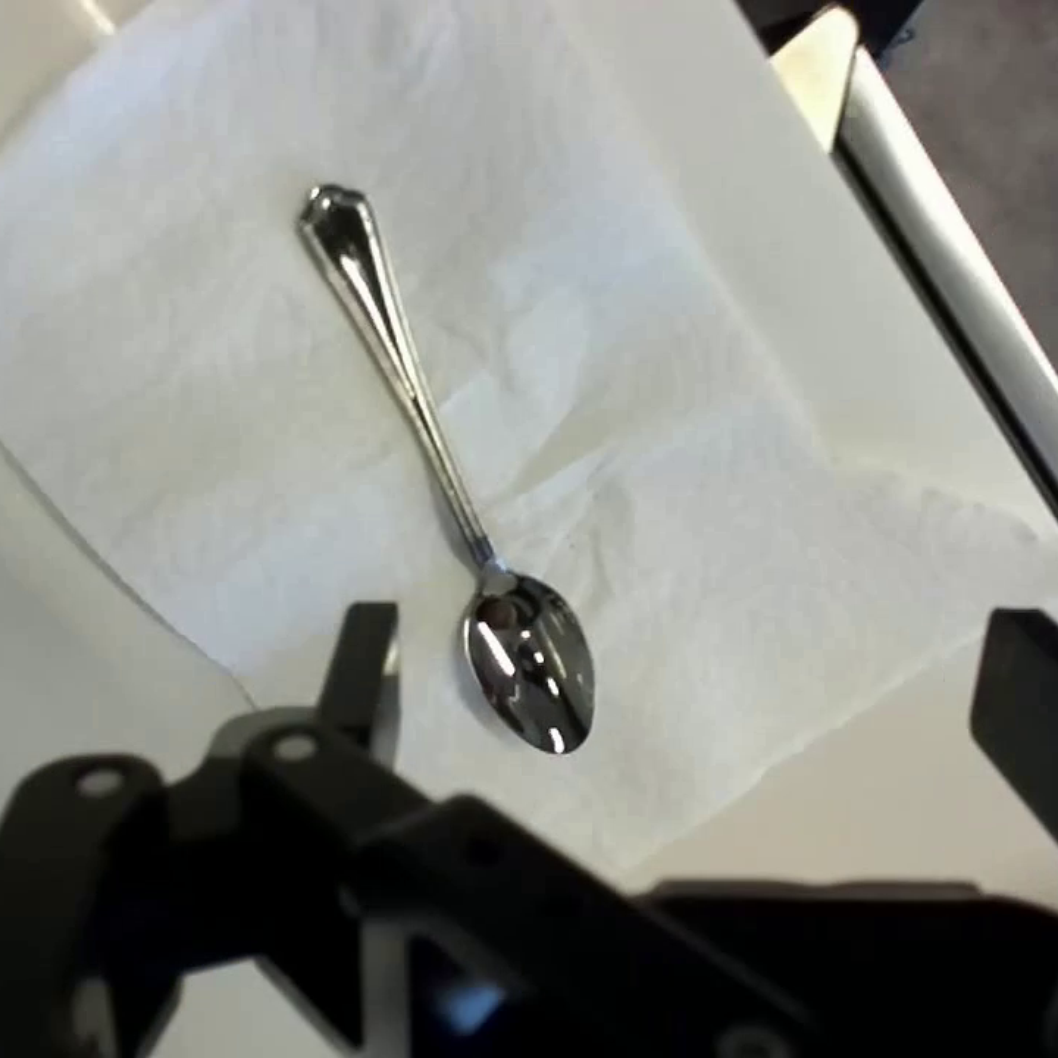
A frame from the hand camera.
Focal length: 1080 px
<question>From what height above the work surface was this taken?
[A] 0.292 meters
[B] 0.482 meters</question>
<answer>[A] 0.292 meters</answer>
